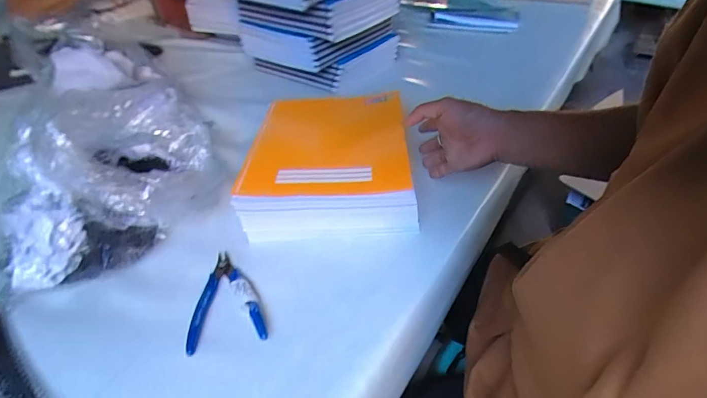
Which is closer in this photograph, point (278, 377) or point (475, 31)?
point (278, 377)

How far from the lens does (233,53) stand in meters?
0.954

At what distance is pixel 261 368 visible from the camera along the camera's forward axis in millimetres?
337

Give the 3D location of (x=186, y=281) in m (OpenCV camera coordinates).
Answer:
(-0.179, 0.088, 0.425)

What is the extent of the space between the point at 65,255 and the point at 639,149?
47.8 centimetres

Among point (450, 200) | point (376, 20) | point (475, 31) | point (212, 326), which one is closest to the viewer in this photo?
point (212, 326)

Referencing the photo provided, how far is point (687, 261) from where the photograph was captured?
0.190 m

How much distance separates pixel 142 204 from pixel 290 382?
0.699ft

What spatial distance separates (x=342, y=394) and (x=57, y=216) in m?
0.309

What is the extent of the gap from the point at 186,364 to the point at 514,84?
117.4 centimetres

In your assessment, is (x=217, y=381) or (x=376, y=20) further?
(x=376, y=20)

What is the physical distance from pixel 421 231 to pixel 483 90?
0.840 meters

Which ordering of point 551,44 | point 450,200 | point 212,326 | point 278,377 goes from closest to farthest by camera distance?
point 278,377, point 212,326, point 450,200, point 551,44

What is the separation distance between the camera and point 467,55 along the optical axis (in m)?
1.045

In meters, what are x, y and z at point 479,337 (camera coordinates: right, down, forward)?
(0.145, 0.160, 0.459)

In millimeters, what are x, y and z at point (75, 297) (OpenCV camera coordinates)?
(-274, 98, 392)

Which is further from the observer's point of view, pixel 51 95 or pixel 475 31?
pixel 475 31

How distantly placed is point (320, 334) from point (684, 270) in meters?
0.268

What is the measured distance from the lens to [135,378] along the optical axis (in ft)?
1.095

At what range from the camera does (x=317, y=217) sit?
439mm

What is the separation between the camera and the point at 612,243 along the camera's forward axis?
9.02 inches

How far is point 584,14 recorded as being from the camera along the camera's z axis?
1156mm

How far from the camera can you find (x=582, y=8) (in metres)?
1.147
